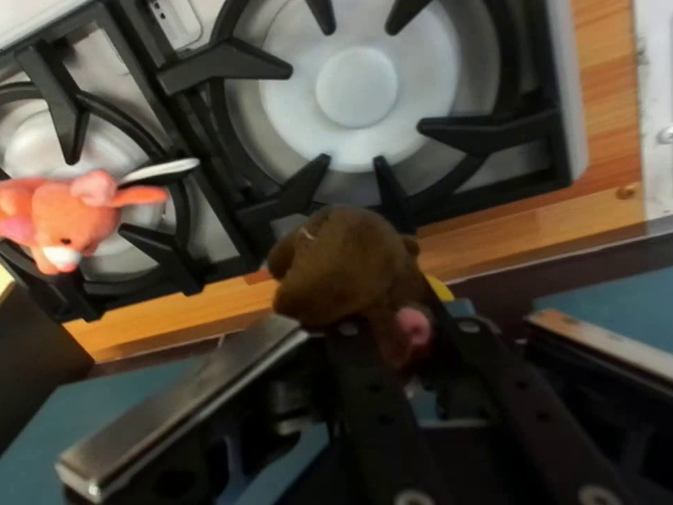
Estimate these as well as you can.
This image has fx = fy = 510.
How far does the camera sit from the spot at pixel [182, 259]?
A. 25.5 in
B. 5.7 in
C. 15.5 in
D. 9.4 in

D

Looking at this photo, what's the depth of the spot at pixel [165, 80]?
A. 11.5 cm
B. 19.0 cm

B

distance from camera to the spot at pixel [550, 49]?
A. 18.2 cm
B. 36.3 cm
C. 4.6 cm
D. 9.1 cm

A

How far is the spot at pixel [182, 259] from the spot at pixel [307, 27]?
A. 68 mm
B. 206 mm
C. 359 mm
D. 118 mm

D

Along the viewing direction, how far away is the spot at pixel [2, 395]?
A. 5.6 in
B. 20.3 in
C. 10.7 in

C

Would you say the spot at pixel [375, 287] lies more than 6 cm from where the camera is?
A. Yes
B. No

A

